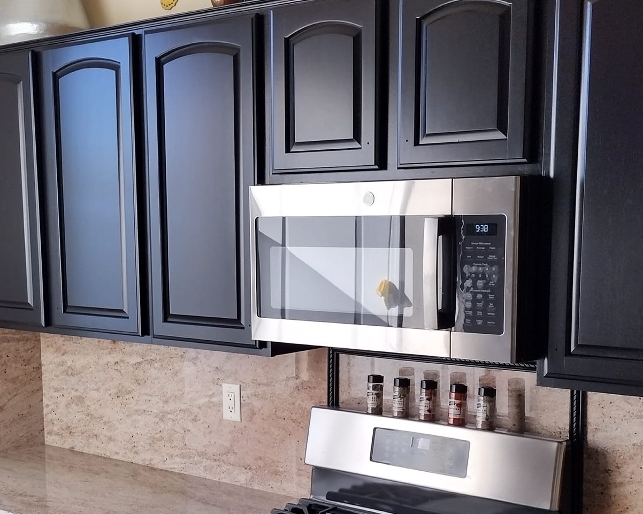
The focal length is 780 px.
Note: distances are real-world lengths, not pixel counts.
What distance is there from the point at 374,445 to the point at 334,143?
793 mm

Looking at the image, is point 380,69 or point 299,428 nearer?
point 380,69

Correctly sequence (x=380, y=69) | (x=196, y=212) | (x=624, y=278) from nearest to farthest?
1. (x=624, y=278)
2. (x=380, y=69)
3. (x=196, y=212)

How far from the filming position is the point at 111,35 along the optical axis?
2184 millimetres

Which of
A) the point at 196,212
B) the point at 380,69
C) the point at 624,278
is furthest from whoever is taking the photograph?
the point at 196,212

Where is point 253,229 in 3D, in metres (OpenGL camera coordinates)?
(-0.17, 0.07, -1.89)

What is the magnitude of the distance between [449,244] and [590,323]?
31 centimetres

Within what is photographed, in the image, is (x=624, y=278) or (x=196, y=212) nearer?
(x=624, y=278)

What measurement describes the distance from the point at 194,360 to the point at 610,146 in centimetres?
151

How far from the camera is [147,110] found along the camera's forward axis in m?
2.12

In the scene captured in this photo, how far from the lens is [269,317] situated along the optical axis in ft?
6.20

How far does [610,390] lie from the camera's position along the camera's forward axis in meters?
1.48

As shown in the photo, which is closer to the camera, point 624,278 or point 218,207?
point 624,278

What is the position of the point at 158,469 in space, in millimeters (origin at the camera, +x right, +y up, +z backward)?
(-546, -714, -2585)

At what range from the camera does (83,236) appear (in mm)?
2302

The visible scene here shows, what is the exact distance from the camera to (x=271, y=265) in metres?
1.88

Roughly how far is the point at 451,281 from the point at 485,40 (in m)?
0.49

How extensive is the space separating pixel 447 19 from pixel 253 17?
1.71 ft

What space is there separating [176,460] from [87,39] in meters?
1.36

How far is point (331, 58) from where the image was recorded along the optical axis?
1.77m

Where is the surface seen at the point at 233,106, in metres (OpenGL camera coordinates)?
(-0.22, 0.38, -1.95)

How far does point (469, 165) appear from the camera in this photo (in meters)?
1.61

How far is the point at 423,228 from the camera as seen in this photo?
5.34 ft
